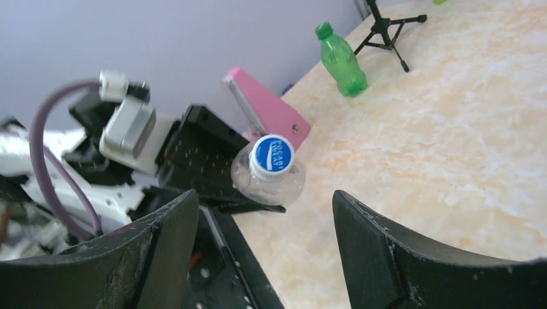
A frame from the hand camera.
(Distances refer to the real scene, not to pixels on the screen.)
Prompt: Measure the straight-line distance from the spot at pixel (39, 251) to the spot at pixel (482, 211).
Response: 141.4 centimeters

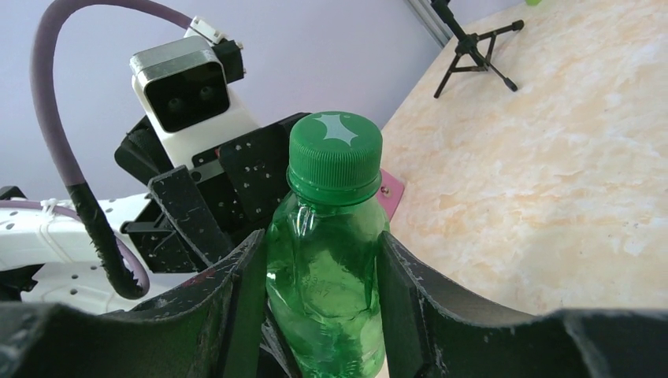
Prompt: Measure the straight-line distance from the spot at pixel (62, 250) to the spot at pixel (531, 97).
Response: 59.3 centimeters

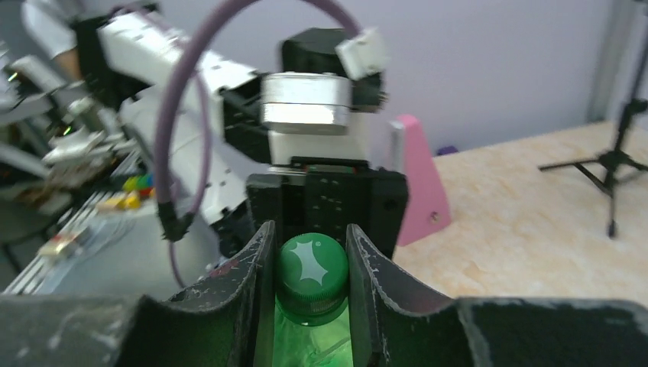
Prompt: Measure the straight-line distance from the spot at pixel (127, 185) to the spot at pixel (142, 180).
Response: 4.7 centimeters

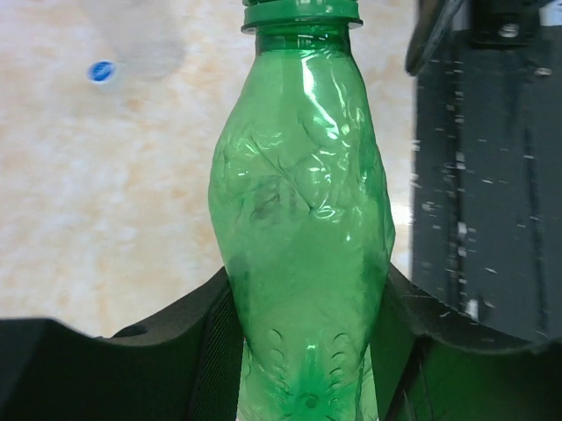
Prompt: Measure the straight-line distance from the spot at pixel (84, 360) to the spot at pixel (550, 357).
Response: 5.1 centimeters

